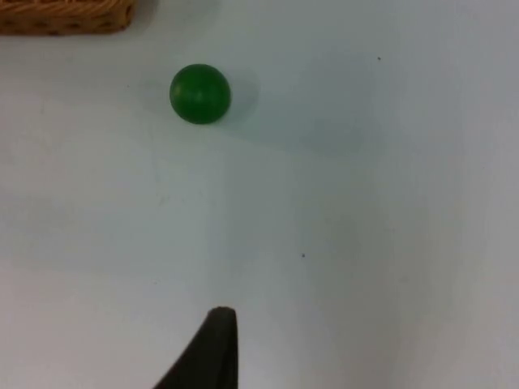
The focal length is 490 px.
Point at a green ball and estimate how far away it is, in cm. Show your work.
Position in the image: (200, 89)
Edges: (169, 94), (230, 94)
Span in the image = 230 - 169 = 61 px
Real span: about 4.4 cm
Distance = focal length * real span / span in the image = 490 * 4.4 / 61 = 35.3 cm
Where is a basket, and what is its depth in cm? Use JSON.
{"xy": [22, 16], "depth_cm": 35.5}
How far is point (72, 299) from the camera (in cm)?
35.8
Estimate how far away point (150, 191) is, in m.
0.376
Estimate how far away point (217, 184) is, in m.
0.376
